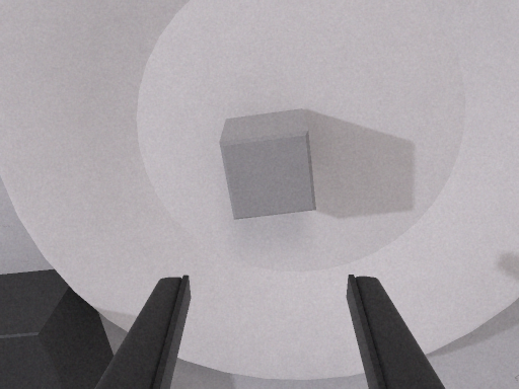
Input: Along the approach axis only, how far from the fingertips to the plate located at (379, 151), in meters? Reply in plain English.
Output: The plate located at (379, 151) lies ahead of the gripper tips, along the gripper axis, by 0.090 m.
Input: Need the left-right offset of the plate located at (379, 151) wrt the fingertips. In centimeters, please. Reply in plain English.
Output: The left/right displacement of the plate located at (379, 151) relative to the tool tip is 4.7 cm to the right.
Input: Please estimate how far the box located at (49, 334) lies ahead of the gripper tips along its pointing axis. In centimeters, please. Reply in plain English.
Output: Ignoring sideways offset, the box located at (49, 334) is ahead of the fingertips along the approach axis by 5.2 cm.
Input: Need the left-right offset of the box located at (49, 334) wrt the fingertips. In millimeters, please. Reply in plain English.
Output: To be in line with the box located at (49, 334), the fingertips should slide 90 mm to the left.
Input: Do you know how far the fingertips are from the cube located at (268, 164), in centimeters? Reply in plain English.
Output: The distance separating the cube located at (268, 164) from the fingertips is 5.9 cm.
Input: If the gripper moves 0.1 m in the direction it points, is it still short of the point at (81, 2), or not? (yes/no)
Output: no
